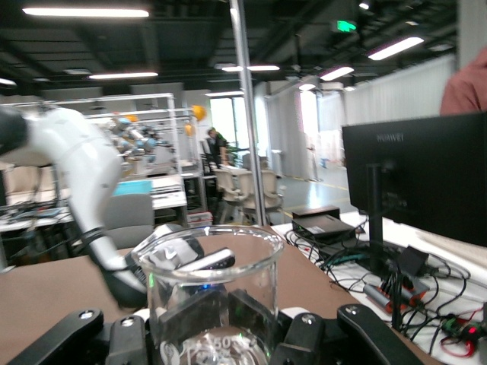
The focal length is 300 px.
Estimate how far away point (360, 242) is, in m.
1.070
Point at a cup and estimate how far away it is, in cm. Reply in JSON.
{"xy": [214, 315], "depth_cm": 9.4}
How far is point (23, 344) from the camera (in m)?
0.705
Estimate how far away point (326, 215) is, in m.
1.373
